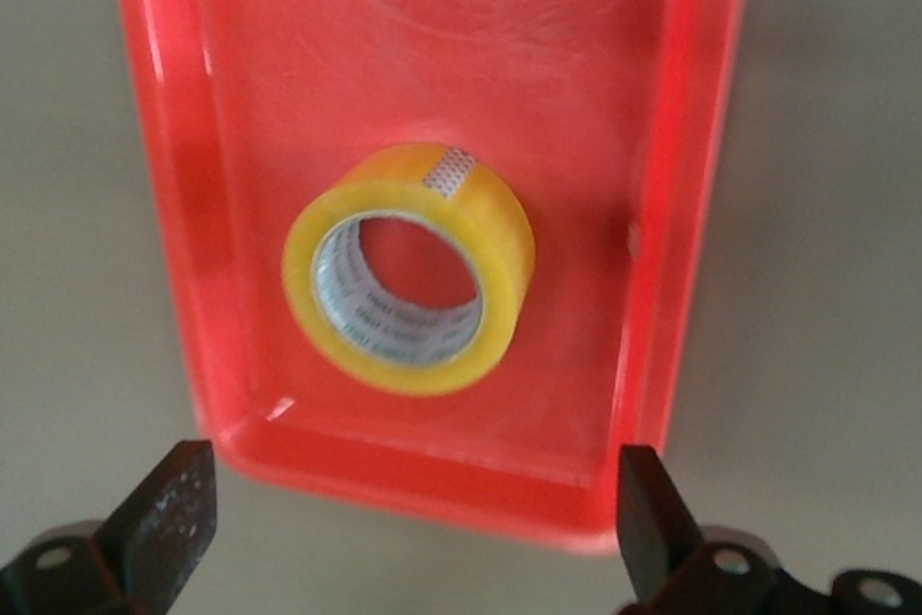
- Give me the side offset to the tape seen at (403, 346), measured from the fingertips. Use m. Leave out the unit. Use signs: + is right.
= -0.020
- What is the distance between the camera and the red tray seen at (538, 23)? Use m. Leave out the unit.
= 0.298
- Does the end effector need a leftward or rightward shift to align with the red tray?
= right
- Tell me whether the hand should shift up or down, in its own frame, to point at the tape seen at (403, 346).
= down
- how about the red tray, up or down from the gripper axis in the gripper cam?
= up
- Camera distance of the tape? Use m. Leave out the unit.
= 0.343
